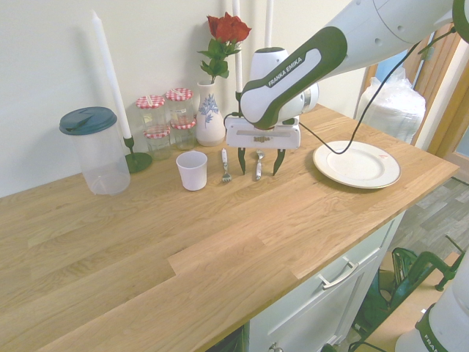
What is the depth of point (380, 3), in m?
0.387
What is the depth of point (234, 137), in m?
0.766
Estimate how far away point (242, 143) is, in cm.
77.5
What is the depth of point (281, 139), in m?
0.761
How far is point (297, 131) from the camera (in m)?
0.736
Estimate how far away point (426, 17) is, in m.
0.360
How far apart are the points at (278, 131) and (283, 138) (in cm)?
2.3
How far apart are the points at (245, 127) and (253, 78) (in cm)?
13.2
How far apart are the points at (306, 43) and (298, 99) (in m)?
0.143
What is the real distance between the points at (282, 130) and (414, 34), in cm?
38.0
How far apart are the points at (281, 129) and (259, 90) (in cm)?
20.5
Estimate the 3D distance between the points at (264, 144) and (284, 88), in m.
0.278
